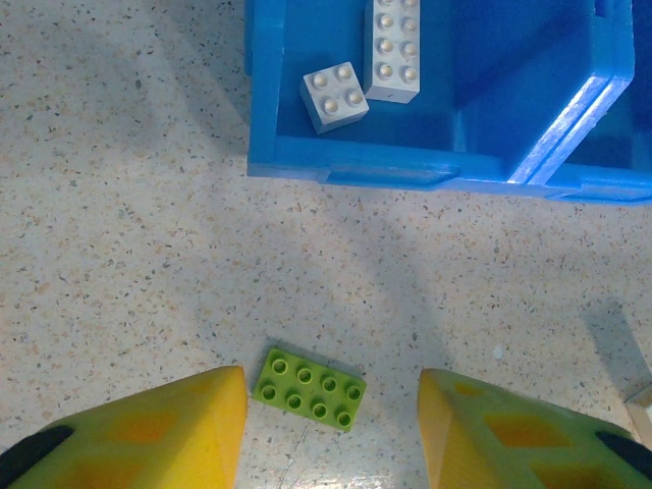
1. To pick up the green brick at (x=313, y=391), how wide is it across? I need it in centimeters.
3.1cm
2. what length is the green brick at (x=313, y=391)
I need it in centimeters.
6.2cm
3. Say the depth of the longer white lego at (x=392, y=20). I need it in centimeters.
24.3cm
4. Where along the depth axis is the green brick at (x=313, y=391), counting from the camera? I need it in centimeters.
23.5cm
